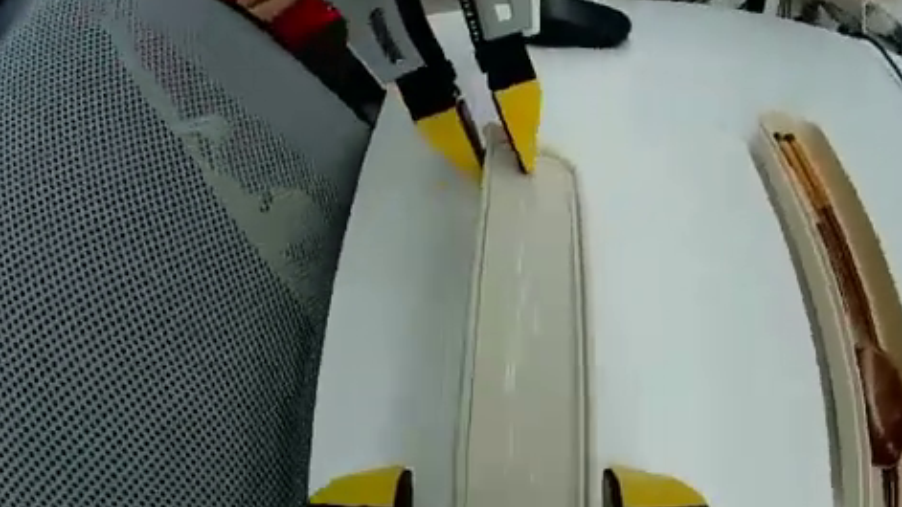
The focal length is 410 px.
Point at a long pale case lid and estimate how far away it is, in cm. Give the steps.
Pixel: (527, 419)
Edge pixels: (462, 410), (586, 414)
Apparent size = √((586 − 462)² + (414 − 410)²) = 124 px
Real size ≈ 4.4 cm
Distance = focal length × real size / apparent size = 410 × 4.4 / 124 = 14.5 cm
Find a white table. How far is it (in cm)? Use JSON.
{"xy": [690, 247], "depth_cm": 18.5}
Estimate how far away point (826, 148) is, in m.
0.181
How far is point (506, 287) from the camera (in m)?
0.153
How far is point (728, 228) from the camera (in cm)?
18.7
